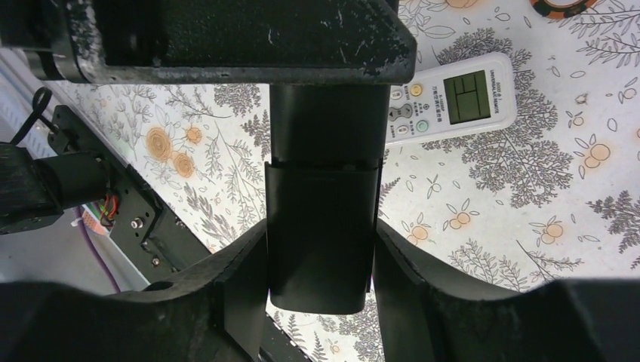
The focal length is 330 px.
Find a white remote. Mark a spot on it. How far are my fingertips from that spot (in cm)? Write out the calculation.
Where the fingertips would meet: pixel (321, 224), depth ≈ 14.9 cm
White remote: pixel (456, 101), depth ≈ 22.0 cm
Ahead = object depth − fingertip depth = 22.0 − 14.9 = 7.1 cm
Right of the fingertips ≈ 9.1 cm
Down from the fingertips ≈ -7.5 cm
Straight-line distance = √(ahead² + right² + down²) = √(7.1² + 9.1² + (-7.5)²) = 13.8 cm
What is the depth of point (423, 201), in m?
0.27
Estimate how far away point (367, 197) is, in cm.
11.6
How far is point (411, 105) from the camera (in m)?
0.23
